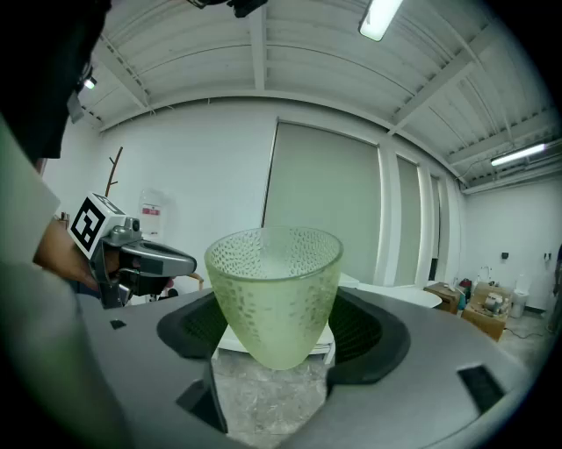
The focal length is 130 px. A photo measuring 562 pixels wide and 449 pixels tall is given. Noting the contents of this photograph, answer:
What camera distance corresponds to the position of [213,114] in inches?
51.25

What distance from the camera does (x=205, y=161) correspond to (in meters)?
1.264

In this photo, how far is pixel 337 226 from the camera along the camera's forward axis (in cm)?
148.0

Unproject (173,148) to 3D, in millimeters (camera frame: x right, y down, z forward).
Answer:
(-1319, -911, 1243)

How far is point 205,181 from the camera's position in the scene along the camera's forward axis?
1252mm

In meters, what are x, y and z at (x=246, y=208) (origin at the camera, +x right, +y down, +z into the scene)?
(-0.336, -0.139, 1.268)

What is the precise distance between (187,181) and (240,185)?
0.610 metres

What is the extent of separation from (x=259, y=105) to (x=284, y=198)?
1.261m

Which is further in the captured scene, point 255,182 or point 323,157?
point 323,157

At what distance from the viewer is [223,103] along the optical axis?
1318mm

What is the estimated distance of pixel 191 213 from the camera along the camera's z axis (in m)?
1.224

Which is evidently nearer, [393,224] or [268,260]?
[268,260]

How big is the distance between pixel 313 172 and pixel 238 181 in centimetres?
86.8

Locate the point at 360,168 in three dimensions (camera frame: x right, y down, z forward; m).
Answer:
(1.076, -0.726, 1.564)

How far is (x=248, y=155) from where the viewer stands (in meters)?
1.302

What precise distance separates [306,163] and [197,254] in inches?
62.34

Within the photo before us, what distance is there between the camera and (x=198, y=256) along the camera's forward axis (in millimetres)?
1205

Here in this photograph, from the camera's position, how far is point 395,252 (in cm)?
136.9

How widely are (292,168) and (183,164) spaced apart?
1.274m

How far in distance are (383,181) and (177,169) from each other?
2.635 metres

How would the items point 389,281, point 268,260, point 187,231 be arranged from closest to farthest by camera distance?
point 268,260 < point 187,231 < point 389,281

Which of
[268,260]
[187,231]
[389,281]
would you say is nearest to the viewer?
[268,260]

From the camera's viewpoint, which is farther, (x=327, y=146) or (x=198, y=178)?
(x=327, y=146)
